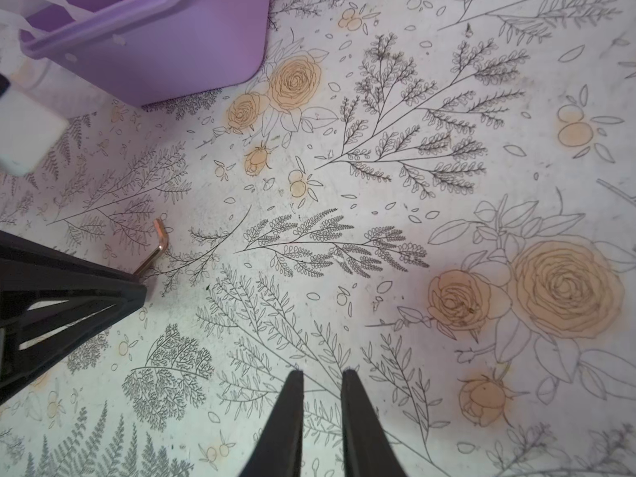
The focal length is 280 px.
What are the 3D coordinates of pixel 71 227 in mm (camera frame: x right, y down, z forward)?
(-216, -9, 246)

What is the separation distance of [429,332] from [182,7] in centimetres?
19.7

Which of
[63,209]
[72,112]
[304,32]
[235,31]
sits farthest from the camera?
[72,112]

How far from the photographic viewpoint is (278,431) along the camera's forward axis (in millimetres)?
69

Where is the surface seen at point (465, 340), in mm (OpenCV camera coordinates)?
(67, 43, 126)

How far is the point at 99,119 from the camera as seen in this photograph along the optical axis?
0.259 m

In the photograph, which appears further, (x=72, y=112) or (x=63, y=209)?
(x=72, y=112)

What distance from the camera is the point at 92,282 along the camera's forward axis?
0.509ft

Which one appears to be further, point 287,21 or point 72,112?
point 72,112

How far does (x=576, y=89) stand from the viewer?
12.5 centimetres

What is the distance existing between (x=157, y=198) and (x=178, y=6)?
0.401 feet

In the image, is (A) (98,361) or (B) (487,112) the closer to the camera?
(B) (487,112)

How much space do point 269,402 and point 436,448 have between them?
0.085m

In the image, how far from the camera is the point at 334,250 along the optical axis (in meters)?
0.156

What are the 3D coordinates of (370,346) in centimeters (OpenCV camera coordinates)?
(2.6, 5.1, 14.1)

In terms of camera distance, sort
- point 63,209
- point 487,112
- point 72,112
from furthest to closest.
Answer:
point 72,112, point 63,209, point 487,112

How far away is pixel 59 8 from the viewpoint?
16.8cm

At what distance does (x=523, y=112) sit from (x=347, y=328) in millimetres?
133

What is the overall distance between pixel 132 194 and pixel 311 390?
7.75 inches

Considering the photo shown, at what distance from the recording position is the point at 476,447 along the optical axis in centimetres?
11.9

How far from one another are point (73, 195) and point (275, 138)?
20.7 centimetres

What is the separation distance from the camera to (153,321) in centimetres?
19.5

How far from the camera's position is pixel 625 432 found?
10.3 cm
